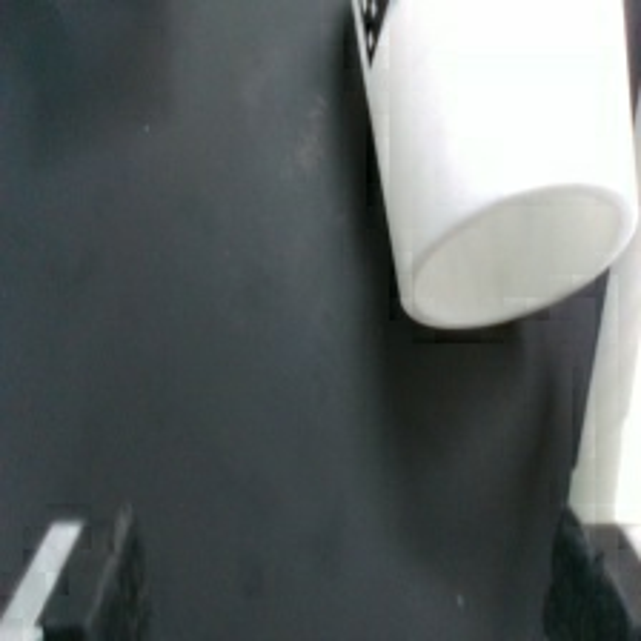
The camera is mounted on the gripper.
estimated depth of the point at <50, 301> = 6.2 inches
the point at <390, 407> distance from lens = 5.7 inches
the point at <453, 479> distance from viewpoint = 5.5 inches
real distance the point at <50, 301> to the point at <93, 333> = 0.7 inches
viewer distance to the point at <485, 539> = 5.3 inches
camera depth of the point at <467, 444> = 5.6 inches
